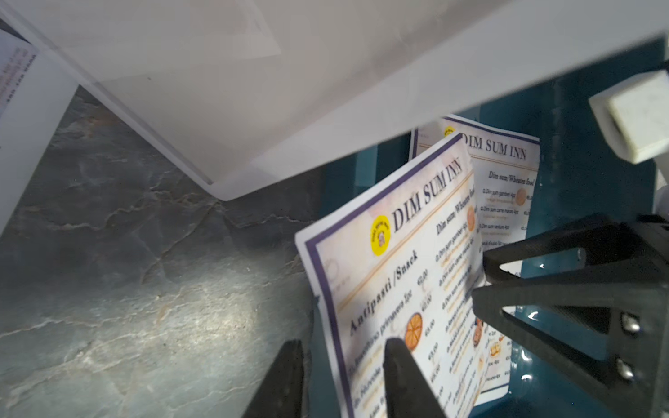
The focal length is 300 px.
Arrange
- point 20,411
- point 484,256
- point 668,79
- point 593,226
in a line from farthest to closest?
point 484,256, point 593,226, point 20,411, point 668,79

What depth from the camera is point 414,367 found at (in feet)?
0.271

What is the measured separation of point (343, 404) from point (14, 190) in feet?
0.469

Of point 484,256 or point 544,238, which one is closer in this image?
point 544,238

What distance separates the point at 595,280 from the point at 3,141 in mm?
238

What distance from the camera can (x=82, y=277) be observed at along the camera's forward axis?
5.16 inches

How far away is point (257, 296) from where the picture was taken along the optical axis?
0.549 ft

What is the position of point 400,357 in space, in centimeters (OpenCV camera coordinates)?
(1.8, 3.8, 8.6)

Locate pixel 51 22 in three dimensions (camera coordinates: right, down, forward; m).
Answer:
(-0.101, -0.062, 0.104)

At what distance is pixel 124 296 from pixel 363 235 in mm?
113

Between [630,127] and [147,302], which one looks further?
[147,302]

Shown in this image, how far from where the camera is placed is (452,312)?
16.3cm

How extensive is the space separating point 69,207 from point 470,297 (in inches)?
8.07

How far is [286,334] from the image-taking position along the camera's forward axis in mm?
178

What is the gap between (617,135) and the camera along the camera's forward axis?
0.122 meters

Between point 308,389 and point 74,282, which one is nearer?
point 74,282

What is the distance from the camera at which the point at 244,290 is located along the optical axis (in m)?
0.164

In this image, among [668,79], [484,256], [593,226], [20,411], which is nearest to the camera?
[668,79]

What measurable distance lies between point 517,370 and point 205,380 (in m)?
0.256

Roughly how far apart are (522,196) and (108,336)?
0.930 feet

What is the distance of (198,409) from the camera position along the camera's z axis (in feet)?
0.526

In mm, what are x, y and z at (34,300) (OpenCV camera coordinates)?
(-120, 34, 125)

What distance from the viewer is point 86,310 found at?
0.133m
